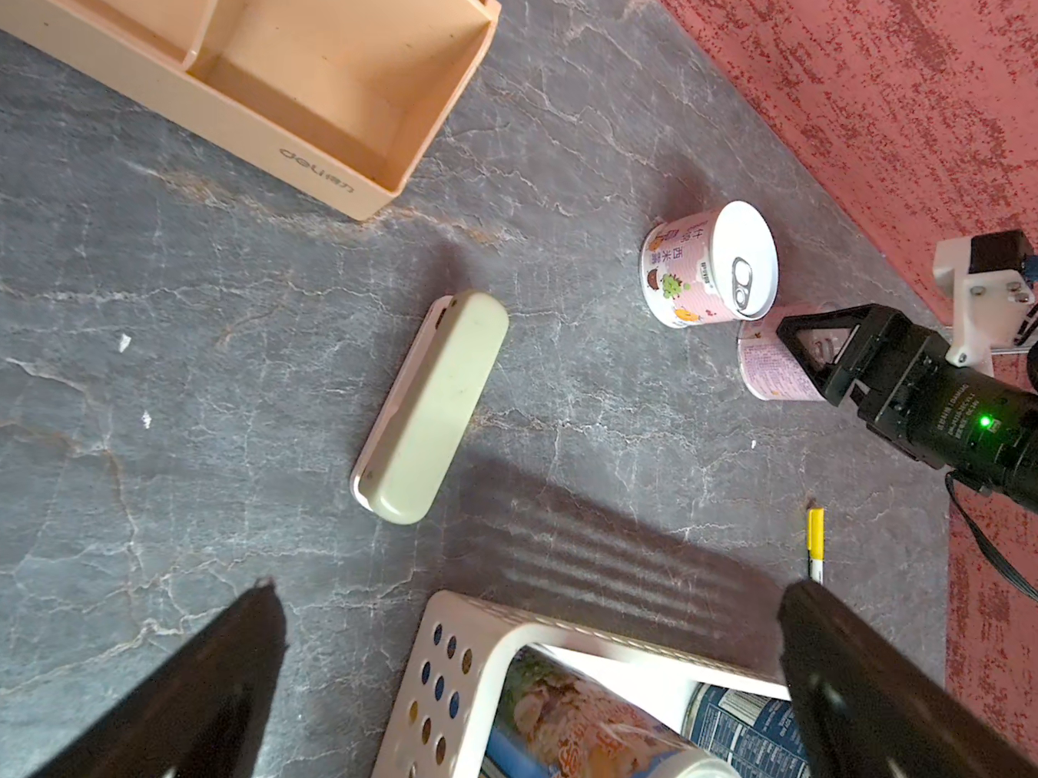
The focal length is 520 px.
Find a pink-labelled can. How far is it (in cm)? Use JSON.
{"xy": [708, 256], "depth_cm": 32.8}
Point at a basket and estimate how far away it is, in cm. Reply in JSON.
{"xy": [472, 634], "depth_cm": 21.1}
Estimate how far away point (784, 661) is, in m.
0.095
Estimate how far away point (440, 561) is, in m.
0.266
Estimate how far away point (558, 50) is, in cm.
35.1
